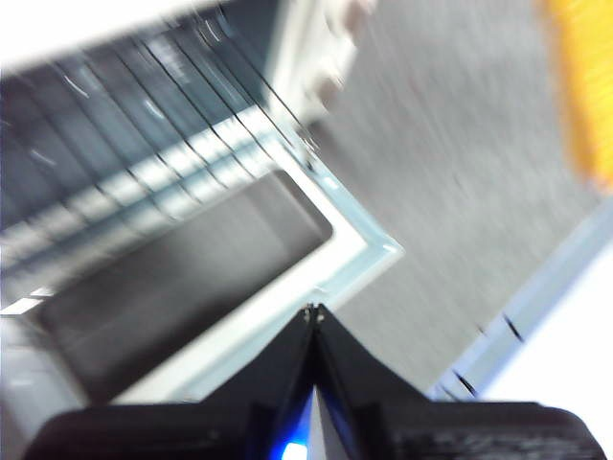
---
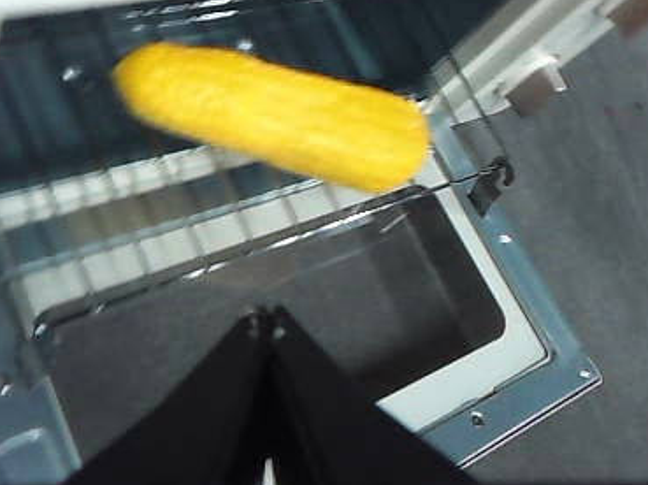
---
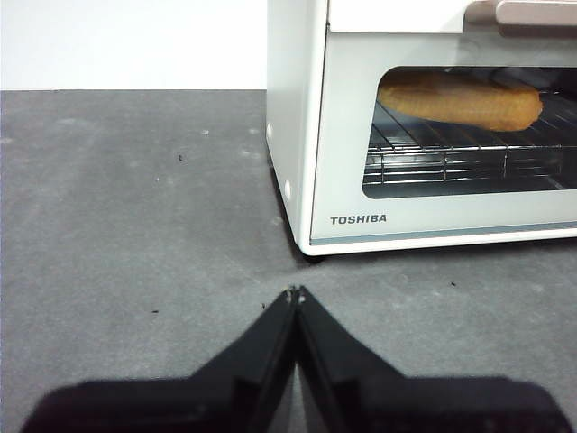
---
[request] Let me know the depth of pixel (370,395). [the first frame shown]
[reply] 79 mm
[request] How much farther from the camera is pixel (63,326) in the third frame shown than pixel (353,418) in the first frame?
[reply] 195 mm
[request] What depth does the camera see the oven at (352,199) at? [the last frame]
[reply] 276 mm
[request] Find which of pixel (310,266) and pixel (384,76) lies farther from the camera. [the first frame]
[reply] pixel (384,76)
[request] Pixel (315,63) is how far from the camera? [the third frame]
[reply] 222 mm
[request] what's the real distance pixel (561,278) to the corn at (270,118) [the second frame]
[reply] 287 mm
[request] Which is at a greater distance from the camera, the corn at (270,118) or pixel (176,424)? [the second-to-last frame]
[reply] the corn at (270,118)
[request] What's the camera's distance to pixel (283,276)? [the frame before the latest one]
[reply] 415 mm
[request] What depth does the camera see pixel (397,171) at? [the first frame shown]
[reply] 471 mm
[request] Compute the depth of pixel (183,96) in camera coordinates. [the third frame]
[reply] 663 mm
